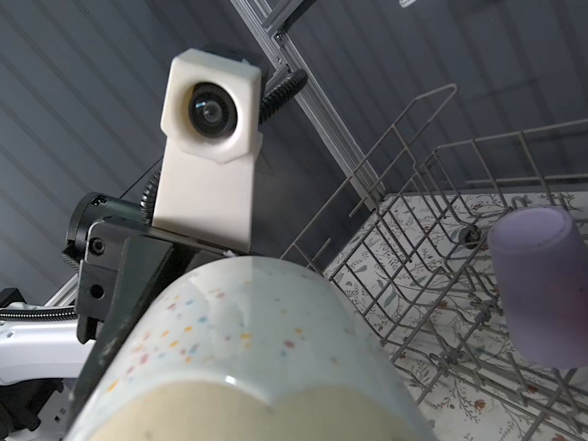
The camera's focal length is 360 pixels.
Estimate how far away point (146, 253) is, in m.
0.15
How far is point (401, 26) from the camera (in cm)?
58.1
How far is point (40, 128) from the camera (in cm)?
68.0
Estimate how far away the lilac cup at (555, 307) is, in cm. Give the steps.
Actual size ≈ 14.4 cm
Opposite edges: (512, 212), (582, 365)
Apparent size = √((582 − 512)² + (365 − 212)²) = 168 px
Distance = focal length × actual size / apparent size = 360 × 14.4 / 168 = 30.9 cm
